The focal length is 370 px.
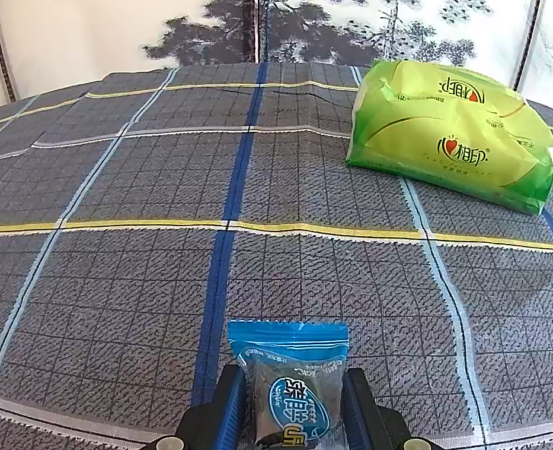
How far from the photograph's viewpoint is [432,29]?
0.51 metres

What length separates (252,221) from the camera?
18.8 cm

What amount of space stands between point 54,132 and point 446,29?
0.58m

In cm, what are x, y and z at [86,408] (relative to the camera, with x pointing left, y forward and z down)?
(7.3, 11.2, 6.6)

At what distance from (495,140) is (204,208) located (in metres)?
0.17

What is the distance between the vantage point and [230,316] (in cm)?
14.4

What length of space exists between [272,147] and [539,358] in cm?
20.3

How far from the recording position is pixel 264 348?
0.11 meters

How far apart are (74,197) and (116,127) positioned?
3.79 inches

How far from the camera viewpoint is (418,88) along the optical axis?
0.662ft

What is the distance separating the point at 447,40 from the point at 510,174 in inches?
18.18

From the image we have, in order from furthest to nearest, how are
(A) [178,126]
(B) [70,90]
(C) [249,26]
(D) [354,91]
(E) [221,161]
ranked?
(C) [249,26], (B) [70,90], (D) [354,91], (A) [178,126], (E) [221,161]

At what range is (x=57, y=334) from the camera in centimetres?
13.6

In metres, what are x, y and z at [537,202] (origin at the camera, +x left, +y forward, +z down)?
(-0.164, 0.189, -0.021)

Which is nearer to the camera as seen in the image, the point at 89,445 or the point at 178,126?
the point at 89,445

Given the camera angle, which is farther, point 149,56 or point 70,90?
point 149,56

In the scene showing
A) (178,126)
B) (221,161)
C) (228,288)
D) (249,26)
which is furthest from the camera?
(249,26)

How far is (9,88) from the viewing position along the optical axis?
550 millimetres

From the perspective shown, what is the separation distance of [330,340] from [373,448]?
1.90 inches

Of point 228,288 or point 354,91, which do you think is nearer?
point 228,288

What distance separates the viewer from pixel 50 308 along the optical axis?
14.7 cm

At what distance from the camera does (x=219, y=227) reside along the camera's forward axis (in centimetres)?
18.5

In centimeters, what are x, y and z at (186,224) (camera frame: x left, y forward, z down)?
(4.7, 18.7, -0.1)
